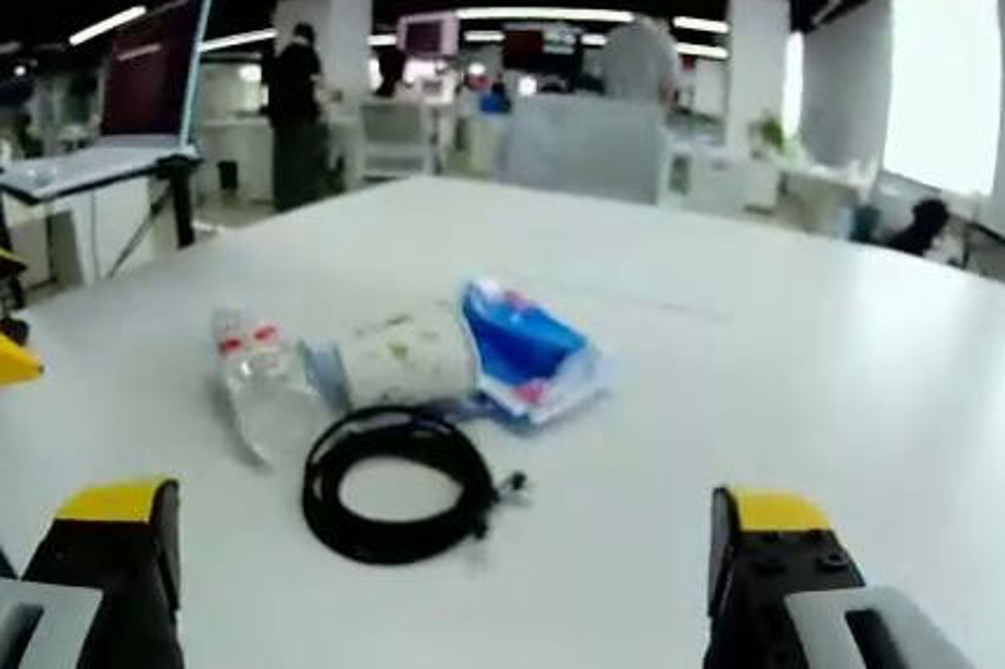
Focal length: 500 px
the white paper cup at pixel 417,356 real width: 5.6 cm
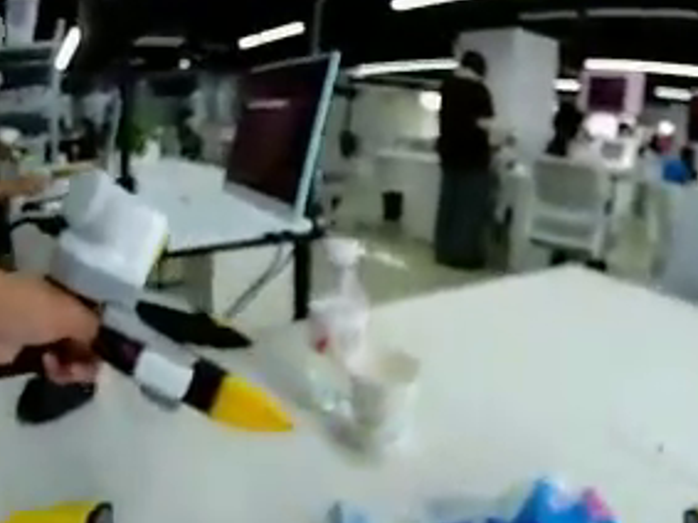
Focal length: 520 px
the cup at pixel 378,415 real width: 5.7 cm
